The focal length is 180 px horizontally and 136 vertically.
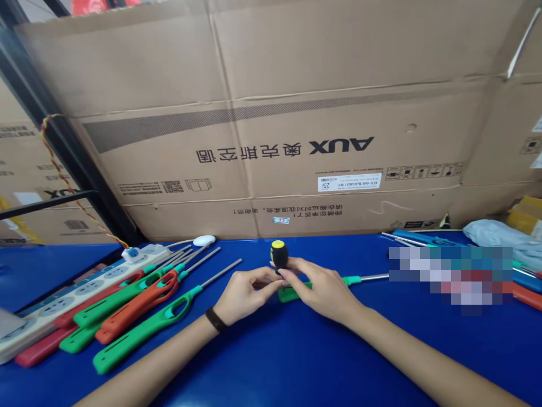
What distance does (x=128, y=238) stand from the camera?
546 mm

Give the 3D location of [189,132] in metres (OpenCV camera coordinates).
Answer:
(-0.173, -0.201, 0.394)

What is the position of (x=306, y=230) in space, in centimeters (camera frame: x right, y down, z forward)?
(10.2, 10.3, 51.7)

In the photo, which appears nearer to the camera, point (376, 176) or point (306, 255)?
point (376, 176)

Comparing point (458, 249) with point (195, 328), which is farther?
point (458, 249)

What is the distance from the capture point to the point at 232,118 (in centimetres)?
37.2

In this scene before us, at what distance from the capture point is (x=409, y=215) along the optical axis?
477mm

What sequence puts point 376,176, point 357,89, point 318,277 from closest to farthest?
1. point 318,277
2. point 357,89
3. point 376,176

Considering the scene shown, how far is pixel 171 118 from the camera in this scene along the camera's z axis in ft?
1.255

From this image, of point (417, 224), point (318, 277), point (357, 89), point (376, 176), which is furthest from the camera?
point (417, 224)

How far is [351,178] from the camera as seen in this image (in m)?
0.416

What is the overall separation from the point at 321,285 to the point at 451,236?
0.506m

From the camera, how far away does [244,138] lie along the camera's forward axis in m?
0.390

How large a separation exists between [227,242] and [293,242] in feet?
0.642

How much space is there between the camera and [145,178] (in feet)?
1.516

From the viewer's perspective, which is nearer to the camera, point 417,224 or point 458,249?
point 458,249

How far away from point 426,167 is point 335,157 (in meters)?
0.211

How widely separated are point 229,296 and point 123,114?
1.666 ft

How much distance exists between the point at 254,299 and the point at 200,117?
44.8 centimetres

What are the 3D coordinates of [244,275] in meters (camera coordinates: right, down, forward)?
(-0.039, 0.145, 0.279)

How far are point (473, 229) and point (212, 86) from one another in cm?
73.9

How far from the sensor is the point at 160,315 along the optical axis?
30.4 centimetres

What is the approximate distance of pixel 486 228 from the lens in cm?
42.3
